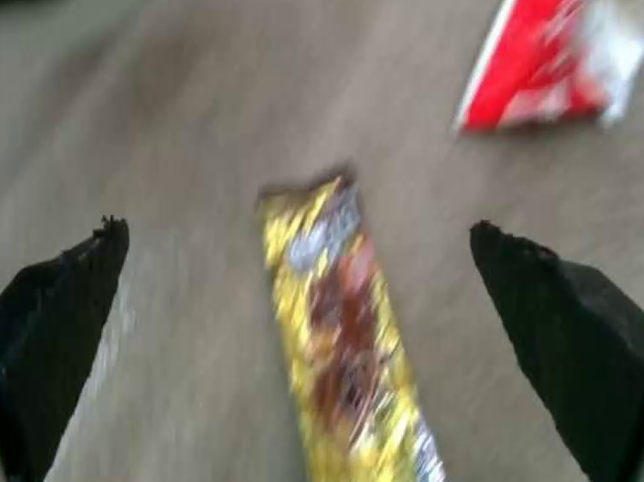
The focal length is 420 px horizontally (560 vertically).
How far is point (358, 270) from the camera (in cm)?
28.7
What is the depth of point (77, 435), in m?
0.29
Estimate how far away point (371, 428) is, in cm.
24.2
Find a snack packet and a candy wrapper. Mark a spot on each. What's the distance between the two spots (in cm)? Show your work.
Snack packet: at (548, 74), depth ≈ 30.2 cm
Candy wrapper: at (347, 337), depth ≈ 26.9 cm
Offset across the image ≈ 20.7 cm
Depth offset = 30.2 − 26.9 = 3.3 cm
Total distance = √(offset across the image² + depth offset²) = √(20.7² + 3.3²) = 21.0 cm
